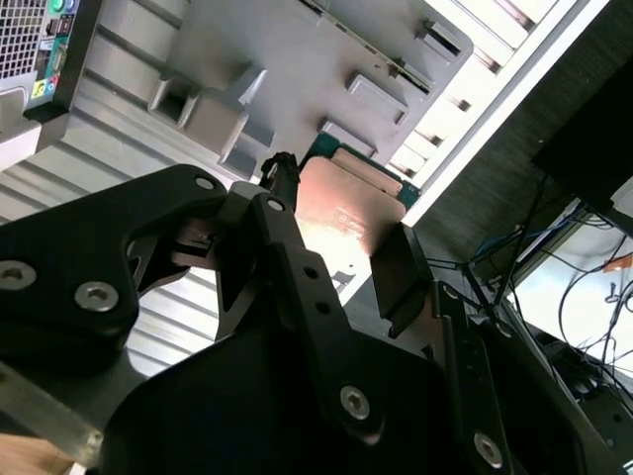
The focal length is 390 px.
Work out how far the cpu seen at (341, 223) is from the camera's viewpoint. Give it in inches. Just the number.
6.1
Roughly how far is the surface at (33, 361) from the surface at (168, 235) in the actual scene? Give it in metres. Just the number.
0.046
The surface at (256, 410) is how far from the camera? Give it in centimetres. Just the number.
6.3
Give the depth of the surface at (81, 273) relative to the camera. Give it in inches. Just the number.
2.6
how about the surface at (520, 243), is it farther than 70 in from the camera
No
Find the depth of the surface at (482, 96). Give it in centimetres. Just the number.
35.7
